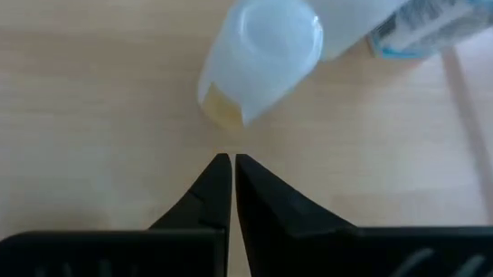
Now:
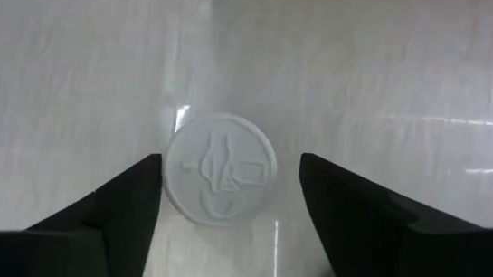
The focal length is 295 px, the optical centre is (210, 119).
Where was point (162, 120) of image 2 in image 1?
out of view
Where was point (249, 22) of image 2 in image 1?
out of view
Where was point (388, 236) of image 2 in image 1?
on the gripper
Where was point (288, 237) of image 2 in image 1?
out of view
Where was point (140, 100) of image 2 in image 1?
out of view
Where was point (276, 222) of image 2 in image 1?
out of view
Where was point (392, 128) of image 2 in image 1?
out of view
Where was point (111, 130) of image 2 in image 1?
out of view
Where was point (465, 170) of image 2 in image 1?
out of view
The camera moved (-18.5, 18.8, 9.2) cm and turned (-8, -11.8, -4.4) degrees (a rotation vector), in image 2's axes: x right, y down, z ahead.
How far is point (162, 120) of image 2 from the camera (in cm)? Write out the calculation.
Match in image 1: out of view, so can't triangulate
Depth ≈ 17.4 cm
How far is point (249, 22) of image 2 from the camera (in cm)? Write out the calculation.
Match in image 1: out of view, so can't triangulate
Depth ≈ 18.0 cm
